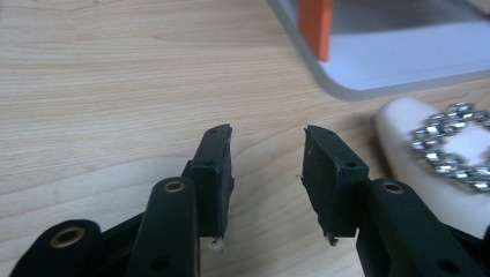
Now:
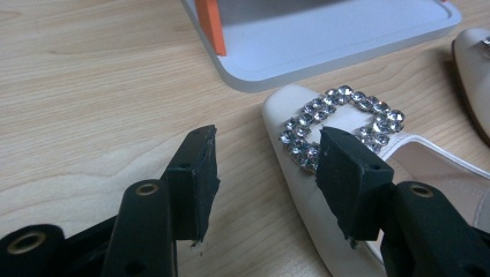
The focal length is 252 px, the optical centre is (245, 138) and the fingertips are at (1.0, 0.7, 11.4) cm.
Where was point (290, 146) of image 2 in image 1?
[425, 153]
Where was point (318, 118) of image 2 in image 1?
[447, 131]
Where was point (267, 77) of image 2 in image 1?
[368, 88]
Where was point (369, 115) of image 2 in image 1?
out of view
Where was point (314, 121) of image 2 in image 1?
[446, 134]
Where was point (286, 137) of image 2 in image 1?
[419, 145]
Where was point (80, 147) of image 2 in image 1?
[189, 131]
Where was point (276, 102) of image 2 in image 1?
[395, 111]
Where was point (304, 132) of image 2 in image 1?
[439, 142]
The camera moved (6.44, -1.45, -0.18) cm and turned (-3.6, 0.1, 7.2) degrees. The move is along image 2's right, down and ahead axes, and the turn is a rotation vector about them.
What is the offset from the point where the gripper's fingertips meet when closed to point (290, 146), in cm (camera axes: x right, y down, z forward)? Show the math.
Match in image 1: (425, 153)
Lens distortion: small
Without the rotation = (425, 153) rotated by (3.6, -0.1, -7.2) degrees = (424, 115)
Disparity in x = 424 - 290 = 134 px
Pixels from centre = 424 - 245 = 179 px
Depth = (focal length · move right - pixels from centre · move ahead) / disparity = (252 · 6.44 - 179 · (-0.18)) / 134 = (1622.88 - (-32.22)) / 134 = 1655.1 / 134 = 12.4 cm
Right of the camera = (x - centre x) · depth / focal length = (290 - 245) · 12.4 / 252 = 2.2 cm
Down from the camera = (y - centre y) · depth / focal length = (146 - 138) · 12.4 / 252 = 0.4 cm
From the fingertips = (right, down, depth) - fingertips = (2.2, 0.4, 12.4) - (1.0, 0.7, 11.4) = (1.2, -0.3, 1.0) cm
Between the fingers? maybe
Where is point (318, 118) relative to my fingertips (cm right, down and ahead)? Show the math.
Match in image 1: (447, 131)
Lens distortion: small
Without the rotation = (447, 131) rotated by (3.6, -0.1, -7.2) degrees = (444, 90)
Disparity in x = 444 - 318 = 126 px
Pixels from centre = 444 - 245 = 199 px
Depth = (focal length · move right - pixels from centre · move ahead) / disparity = (252 · 6.44 - 199 · (-0.18)) / 126 = (1622.88 - (-35.82)) / 126 = 1658.7 / 126 = 13.2 cm
Right of the camera = (x - centre x) · depth / focal length = (318 - 245) · 13.2 / 252 = 3.8 cm
Down from the camera = (y - centre y) · depth / focal length = (118 - 138) · 13.2 / 252 = -1.0 cm
From the fingertips = (right, down, depth) - fingertips = (3.8, -1.0, 13.2) - (1.0, 0.7, 11.4) = (2.8, -1.7, 1.8) cm
Between the fingers? no
